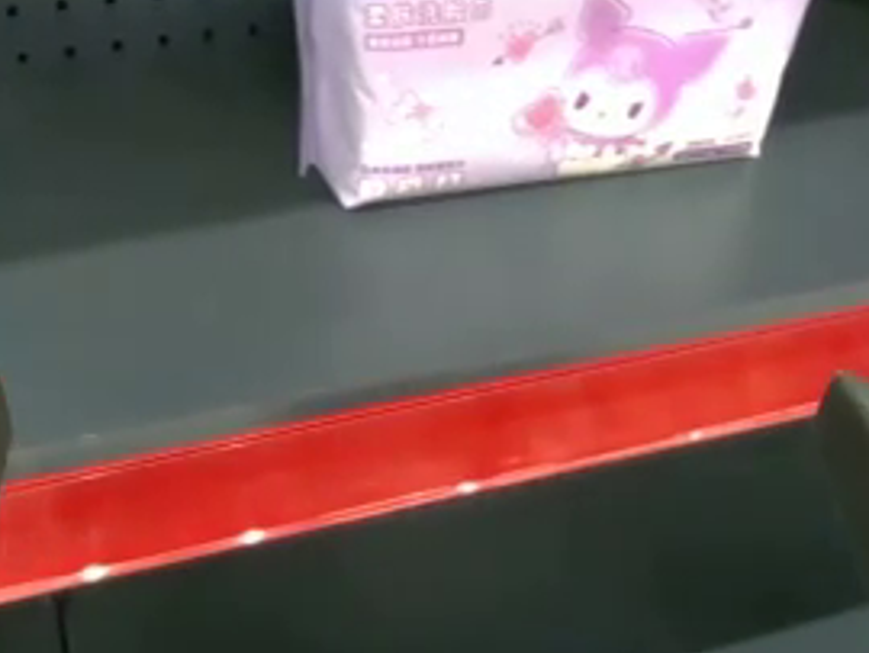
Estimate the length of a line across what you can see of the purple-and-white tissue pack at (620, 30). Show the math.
Real span ≈ 21.3 cm
Edges: (299, 58), (803, 15)
Span in the image = √((803 - 299)² + (58 - 15)²) = 506 px
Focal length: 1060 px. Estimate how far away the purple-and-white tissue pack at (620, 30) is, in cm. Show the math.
Distance = focal length × real span / span in the image = 1060 × 21.3 / 506 = 44.6 cm
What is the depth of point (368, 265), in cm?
42.9
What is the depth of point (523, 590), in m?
0.83
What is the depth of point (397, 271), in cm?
42.4
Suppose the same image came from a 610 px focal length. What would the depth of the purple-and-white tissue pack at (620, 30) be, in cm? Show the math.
Distance = focal length × real span / span in the image = 610 × 21.3 / 506 = 25.7 cm
